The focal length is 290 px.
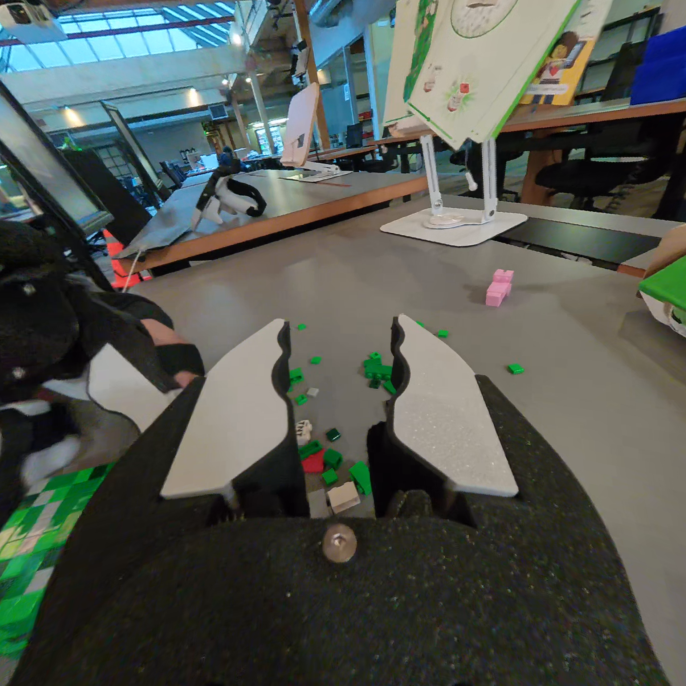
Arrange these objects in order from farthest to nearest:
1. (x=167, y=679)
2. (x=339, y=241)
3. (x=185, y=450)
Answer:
(x=339, y=241)
(x=185, y=450)
(x=167, y=679)

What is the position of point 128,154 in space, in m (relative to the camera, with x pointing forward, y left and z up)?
(1.182, 0.868, 0.765)

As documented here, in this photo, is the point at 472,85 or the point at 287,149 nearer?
the point at 472,85

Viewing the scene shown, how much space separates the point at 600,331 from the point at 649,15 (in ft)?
13.981

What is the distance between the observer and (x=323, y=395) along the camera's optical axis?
247 millimetres

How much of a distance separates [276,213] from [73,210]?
362 millimetres

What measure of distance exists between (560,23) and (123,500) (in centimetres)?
48.0

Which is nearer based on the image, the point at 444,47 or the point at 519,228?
the point at 444,47

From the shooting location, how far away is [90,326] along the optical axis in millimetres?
152

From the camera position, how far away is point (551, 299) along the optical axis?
0.297 m

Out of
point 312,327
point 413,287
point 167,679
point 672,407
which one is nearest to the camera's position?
point 167,679

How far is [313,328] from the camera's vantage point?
13.25 inches

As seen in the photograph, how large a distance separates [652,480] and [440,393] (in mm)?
160

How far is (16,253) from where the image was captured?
5.75 inches

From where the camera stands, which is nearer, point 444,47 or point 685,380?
point 685,380

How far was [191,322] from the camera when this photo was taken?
40.8cm

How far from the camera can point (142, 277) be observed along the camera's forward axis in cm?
63.3

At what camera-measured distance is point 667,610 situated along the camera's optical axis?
11.6 centimetres

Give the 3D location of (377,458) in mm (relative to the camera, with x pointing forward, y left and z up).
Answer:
(190, -22, -75)

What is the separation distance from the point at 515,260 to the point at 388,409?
11.55 inches

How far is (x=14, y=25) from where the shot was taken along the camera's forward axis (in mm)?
3440

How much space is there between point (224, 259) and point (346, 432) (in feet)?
1.787

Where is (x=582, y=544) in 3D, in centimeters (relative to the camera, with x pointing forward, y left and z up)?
(5.3, -4.4, -3.7)
